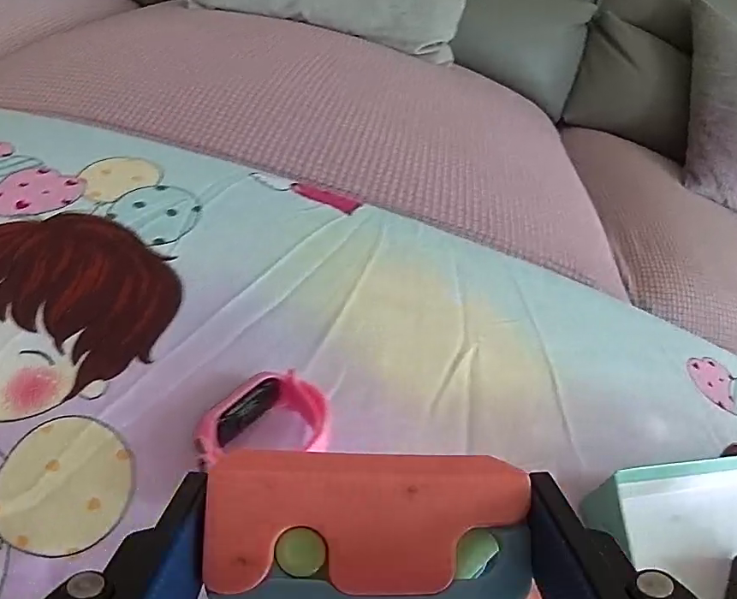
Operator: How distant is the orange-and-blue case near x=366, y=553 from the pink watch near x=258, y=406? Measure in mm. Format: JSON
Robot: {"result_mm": 136}
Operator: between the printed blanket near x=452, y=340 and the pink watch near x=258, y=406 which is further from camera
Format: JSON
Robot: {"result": "printed blanket"}
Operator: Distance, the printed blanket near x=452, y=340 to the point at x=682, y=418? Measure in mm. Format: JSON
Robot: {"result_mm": 176}
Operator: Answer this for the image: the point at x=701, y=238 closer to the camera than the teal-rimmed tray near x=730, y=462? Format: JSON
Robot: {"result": false}
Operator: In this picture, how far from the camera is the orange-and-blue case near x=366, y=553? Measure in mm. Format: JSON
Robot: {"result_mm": 92}
